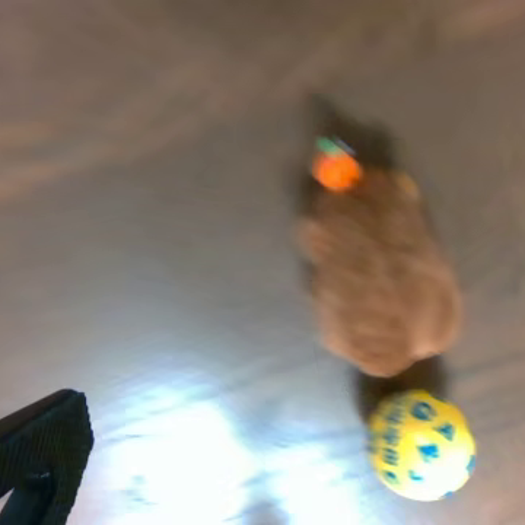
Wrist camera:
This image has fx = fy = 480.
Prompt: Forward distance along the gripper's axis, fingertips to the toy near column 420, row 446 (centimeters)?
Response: 13.4 cm

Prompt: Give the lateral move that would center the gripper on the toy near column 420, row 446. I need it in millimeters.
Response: right by 65 mm

